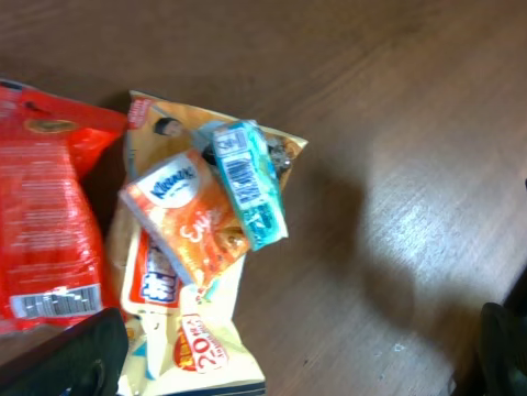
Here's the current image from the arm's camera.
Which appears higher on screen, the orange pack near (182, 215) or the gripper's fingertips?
the orange pack near (182, 215)
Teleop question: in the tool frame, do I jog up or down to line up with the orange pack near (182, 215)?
down
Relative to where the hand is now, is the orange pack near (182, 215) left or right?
left
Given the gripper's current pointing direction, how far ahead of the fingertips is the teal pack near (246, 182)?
~11.6 centimetres
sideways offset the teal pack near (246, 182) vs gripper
3.2 centimetres to the left
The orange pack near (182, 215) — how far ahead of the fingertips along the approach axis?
~11.2 centimetres
